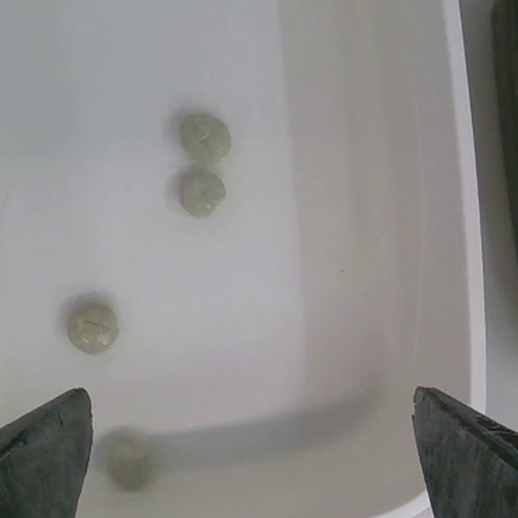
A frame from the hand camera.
fingers to the litter box seen at (x=10, y=157) forward along the approach axis:
10 inches.
the litter box seen at (x=10, y=157) lateral side vs the fingertips:
Left.
